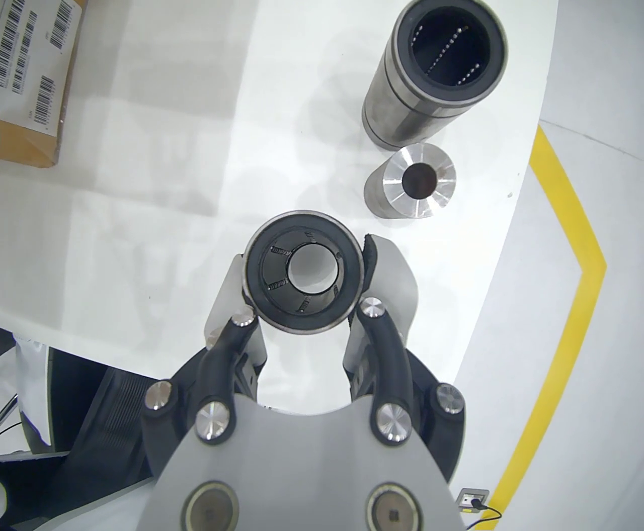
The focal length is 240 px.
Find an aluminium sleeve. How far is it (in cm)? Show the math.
Position in the image: (411, 187)
Edge pixels: (410, 145), (410, 218)
Apparent size = 218 - 145 = 73 px
Physical size: about 3.6 cm
Depth = focal length * physical size / apparent size = 240 * 3.6 / 73 = 11.8 cm
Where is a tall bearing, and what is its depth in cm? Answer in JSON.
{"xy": [427, 81], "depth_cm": 9.4}
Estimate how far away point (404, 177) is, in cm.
12.0
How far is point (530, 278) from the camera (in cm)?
73.1
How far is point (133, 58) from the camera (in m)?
0.162
